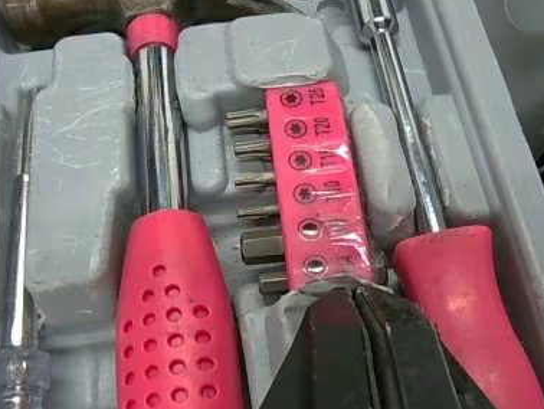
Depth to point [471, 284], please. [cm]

9.2

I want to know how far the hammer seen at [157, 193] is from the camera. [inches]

4.4

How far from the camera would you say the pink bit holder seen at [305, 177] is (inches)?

4.2

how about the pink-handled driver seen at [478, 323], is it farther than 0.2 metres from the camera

nope

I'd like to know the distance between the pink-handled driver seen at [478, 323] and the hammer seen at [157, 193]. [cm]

6.4

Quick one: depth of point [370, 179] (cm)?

10.8

